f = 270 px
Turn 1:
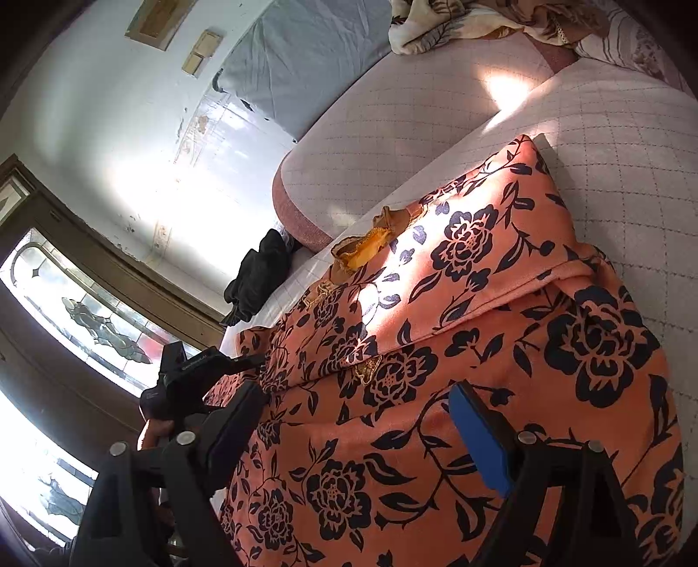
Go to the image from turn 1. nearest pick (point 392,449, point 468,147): point 392,449
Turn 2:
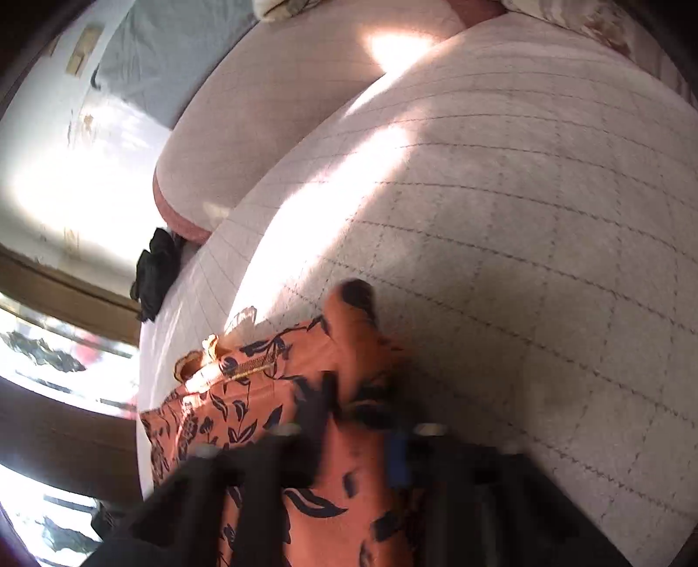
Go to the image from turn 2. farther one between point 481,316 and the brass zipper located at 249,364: the brass zipper located at 249,364
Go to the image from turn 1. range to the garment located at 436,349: 20 cm
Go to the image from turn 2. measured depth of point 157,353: 53 cm
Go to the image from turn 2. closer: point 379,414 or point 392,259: point 379,414
